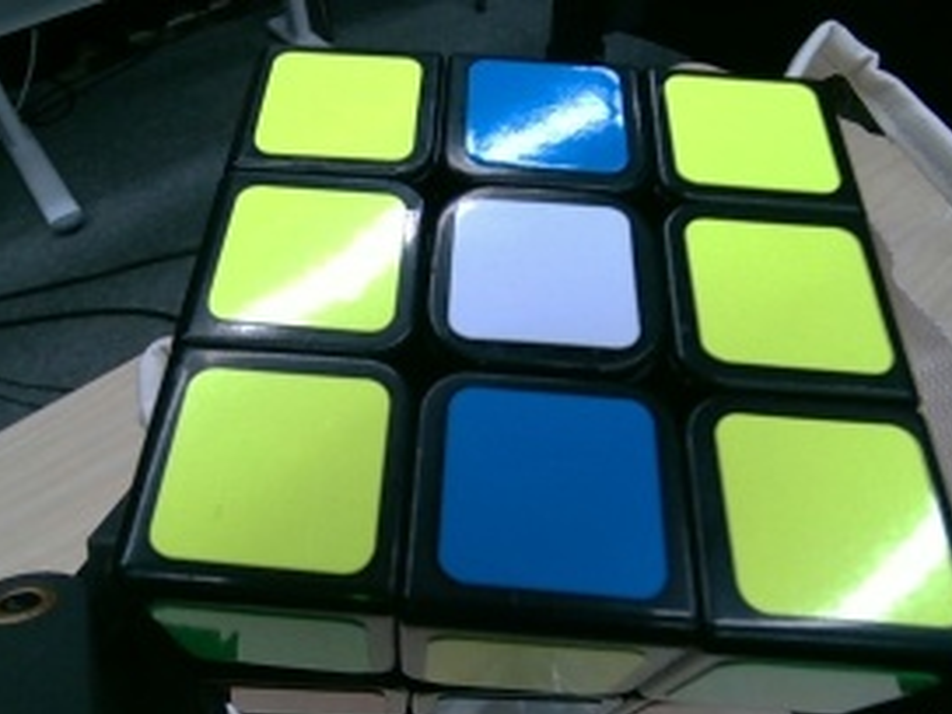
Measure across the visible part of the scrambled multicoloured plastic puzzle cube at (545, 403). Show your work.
Actual span ≈ 7.0 cm
Opposite edges: (166, 387), (921, 419)
Span in the image = √((921 - 166)² + (419 - 387)²) = 756 px
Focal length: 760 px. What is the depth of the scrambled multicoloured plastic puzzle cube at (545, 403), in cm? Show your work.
Depth = focal length × actual span / span in the image = 760 × 7.0 / 756 = 7.0 cm
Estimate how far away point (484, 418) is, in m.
0.070
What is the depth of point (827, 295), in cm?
7.6
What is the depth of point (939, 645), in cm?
6.0
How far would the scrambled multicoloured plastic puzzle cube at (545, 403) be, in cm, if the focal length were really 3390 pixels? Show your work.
Depth = focal length × actual span / span in the image = 3390 × 7.0 / 756 = 31.4 cm
